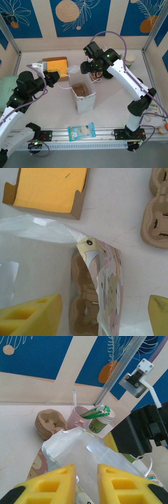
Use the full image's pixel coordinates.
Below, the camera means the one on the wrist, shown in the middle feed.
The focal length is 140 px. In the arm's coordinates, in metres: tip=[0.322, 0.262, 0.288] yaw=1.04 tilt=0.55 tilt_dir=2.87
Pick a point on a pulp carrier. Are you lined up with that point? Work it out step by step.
Pulp carrier: at (82, 308)
Where the gripper would land: (120, 271)
Error right in the picture ≈ -0.099 m
Error up in the picture ≈ -0.099 m
Picture right, in the arm's axes = (cos(yaw), sin(yaw)) = (cos(1.04), sin(1.04)) = (0.506, 0.862)
Picture up, in the arm's axes = (-sin(yaw), cos(yaw)) = (-0.862, 0.506)
Move = error right · picture right + error up · picture up = -0.099 · (0.506, 0.862) + (-0.099) · (-0.862, 0.506) = (0.035, -0.135) m
New position = tip + move = (0.322, 0.262) + (0.035, -0.135) = (0.357, 0.127) m
Length of the move = √(0.035² + (-0.135)²) = 0.139 m
Lined up (within 0.02 m)? 0.139 ≥ 0.02, so no
